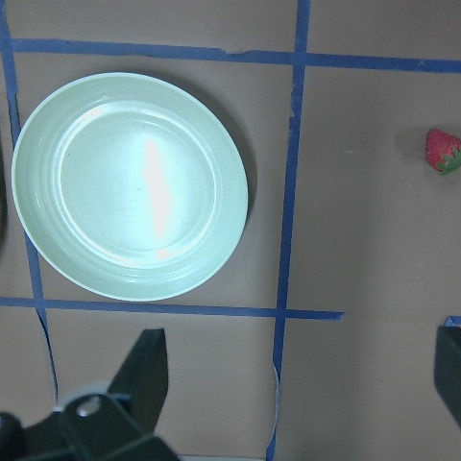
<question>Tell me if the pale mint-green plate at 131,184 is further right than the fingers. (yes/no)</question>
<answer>no</answer>
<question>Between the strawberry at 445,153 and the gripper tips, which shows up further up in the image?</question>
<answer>the strawberry at 445,153</answer>
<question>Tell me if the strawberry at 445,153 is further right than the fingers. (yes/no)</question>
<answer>yes</answer>
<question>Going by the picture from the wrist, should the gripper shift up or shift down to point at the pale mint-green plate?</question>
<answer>up</answer>
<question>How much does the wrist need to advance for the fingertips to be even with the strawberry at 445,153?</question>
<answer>approximately 225 millimeters</answer>
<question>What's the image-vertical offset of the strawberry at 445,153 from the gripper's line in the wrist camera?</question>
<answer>56 millimeters up</answer>
